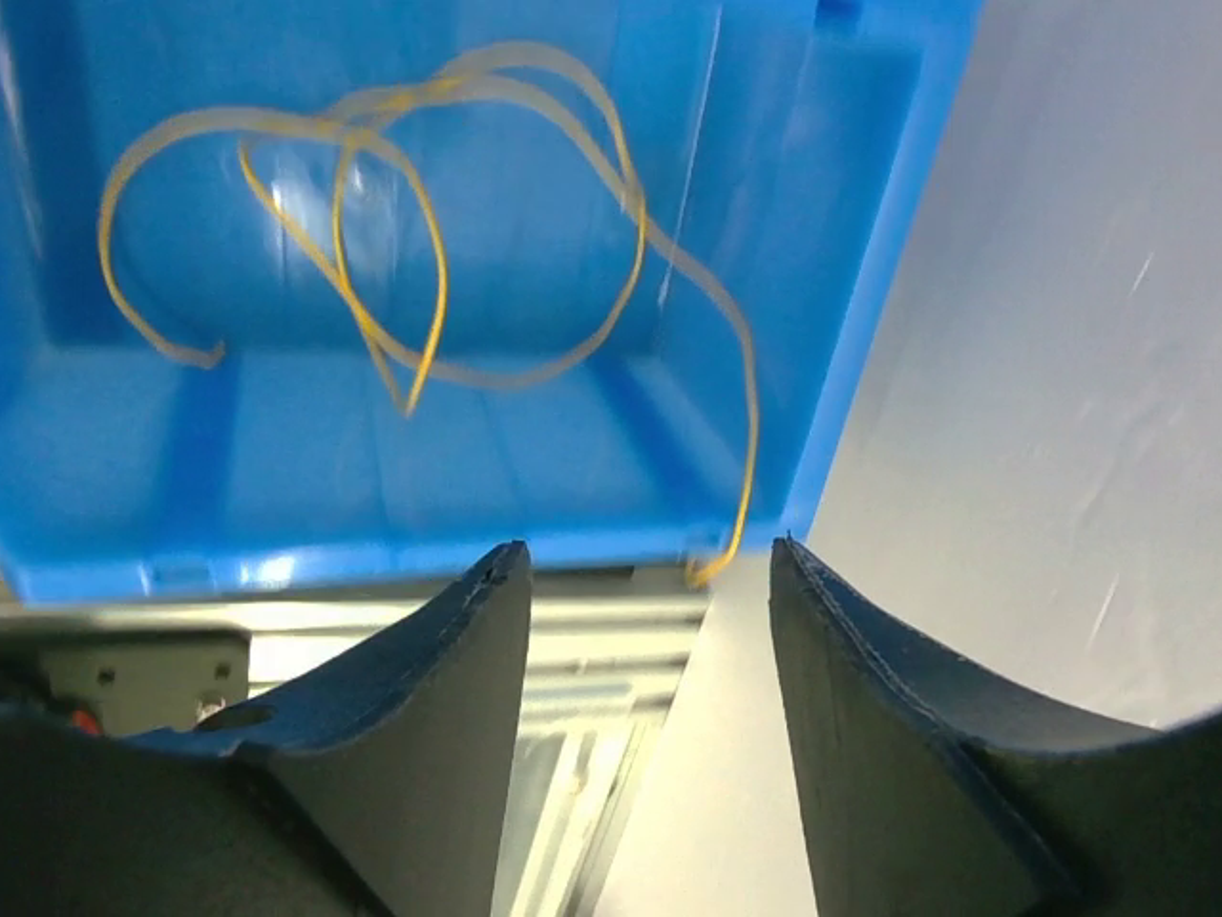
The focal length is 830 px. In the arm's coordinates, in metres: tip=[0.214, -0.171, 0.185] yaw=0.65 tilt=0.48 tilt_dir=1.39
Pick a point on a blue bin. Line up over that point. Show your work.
Blue bin: at (140, 476)
Going straight down, the gripper lands at: (472, 258)
Offset right in the image ≈ -0.103 m
Offset up in the image ≈ -0.023 m
Image right, in the arm's axes = (cos(yaw), sin(yaw)) = (cos(0.65), sin(0.65)) = (0.796, 0.605)
Image up, in the arm's axes = (-sin(yaw), cos(yaw)) = (-0.605, 0.796)
Move = offset right · image right + offset up · image up = -0.103 · (0.796, 0.605) + (-0.023) · (-0.605, 0.796) = (-0.068, -0.081) m
Target = tip + move = (0.214, -0.171) + (-0.068, -0.081) = (0.146, -0.252) m
Distance to move = √((-0.068)² + (-0.081)²) = 0.106 m
Already lined up (within 0.02 m)? 0.106 ≥ 0.02, so no
